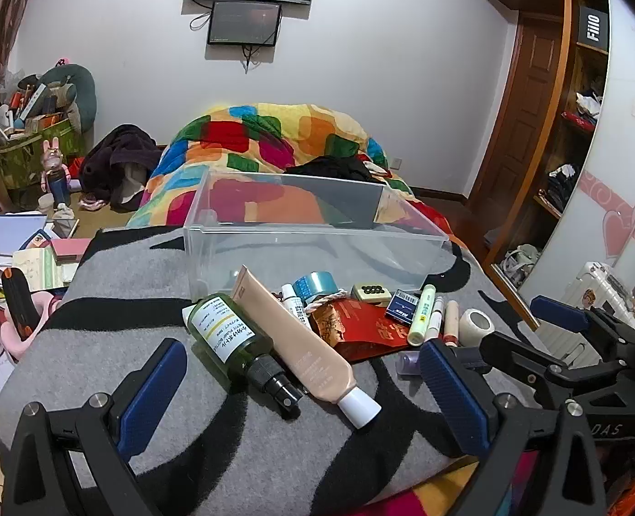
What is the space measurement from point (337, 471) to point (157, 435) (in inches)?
4.45

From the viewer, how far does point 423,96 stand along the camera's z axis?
5.723 feet

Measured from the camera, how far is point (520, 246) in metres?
1.392

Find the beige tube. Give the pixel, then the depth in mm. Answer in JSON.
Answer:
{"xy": [299, 350], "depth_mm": 186}

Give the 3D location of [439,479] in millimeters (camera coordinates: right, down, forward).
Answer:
(90, 157, 139)

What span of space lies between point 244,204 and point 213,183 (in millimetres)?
51

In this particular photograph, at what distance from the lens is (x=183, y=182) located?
2.061 feet

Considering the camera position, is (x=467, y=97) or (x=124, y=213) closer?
(x=124, y=213)

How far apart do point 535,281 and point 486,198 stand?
121.1 cm

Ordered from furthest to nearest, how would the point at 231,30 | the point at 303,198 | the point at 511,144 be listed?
1. the point at 511,144
2. the point at 231,30
3. the point at 303,198

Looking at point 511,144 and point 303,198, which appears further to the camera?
point 511,144

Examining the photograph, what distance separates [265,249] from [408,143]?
213.3 centimetres

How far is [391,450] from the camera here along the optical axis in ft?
0.487

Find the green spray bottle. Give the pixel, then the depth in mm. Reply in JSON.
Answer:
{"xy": [235, 343], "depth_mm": 164}

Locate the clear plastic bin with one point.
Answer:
(317, 259)

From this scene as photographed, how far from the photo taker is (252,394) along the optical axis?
17.2 centimetres

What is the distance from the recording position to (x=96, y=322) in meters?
0.181

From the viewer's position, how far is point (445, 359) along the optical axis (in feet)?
0.284

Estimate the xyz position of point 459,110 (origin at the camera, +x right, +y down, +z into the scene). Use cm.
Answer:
(117.9, -120.7, 185.9)

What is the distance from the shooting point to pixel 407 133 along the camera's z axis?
194.2cm
